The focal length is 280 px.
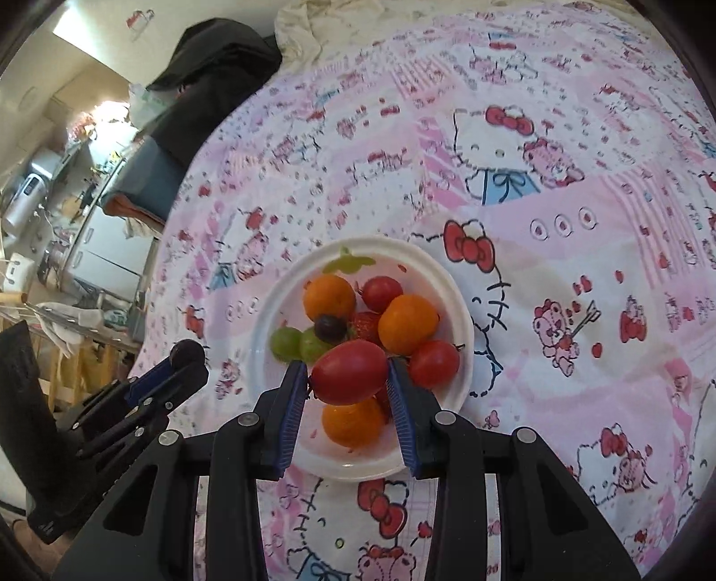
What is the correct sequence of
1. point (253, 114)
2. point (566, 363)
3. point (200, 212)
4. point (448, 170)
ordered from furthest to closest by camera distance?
point (253, 114)
point (200, 212)
point (448, 170)
point (566, 363)

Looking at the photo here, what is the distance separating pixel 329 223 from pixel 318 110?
0.863ft

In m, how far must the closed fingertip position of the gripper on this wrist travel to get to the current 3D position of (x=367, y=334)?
0.07

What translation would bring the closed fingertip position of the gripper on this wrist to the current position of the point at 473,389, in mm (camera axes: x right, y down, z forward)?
(82, 24, 31)

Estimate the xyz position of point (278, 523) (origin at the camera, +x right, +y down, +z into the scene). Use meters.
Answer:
(-0.063, 0.207, 0.183)

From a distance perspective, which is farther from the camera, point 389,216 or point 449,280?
point 389,216

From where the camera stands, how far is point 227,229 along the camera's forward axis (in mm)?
366

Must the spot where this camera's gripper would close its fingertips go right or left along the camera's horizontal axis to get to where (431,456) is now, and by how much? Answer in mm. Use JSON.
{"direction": "right", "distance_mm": 22}

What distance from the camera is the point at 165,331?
355mm

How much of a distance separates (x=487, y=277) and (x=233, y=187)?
0.39 meters

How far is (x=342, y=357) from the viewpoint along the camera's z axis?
0.12 meters

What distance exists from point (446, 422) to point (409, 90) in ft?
1.27

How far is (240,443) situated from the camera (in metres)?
0.07

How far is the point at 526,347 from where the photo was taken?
0.504ft

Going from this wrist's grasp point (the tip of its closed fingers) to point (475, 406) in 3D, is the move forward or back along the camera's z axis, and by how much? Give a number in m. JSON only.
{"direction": "forward", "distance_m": 0.024}

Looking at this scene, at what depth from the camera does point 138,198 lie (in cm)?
39.7

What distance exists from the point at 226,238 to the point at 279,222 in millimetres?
103

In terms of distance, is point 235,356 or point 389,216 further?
point 235,356

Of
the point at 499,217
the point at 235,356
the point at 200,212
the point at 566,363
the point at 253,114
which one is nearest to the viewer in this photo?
the point at 566,363

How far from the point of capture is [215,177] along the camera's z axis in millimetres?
408

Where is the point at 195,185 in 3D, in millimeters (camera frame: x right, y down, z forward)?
(-265, -196, 405)

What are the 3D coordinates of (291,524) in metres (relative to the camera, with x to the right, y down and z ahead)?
(-0.049, 0.199, 0.177)

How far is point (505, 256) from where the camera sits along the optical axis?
6.61 inches

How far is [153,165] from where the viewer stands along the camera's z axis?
425 millimetres

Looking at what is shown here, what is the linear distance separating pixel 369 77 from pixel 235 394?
50.6cm

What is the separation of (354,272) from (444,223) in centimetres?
8.9

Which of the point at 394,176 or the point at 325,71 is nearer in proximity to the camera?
the point at 394,176
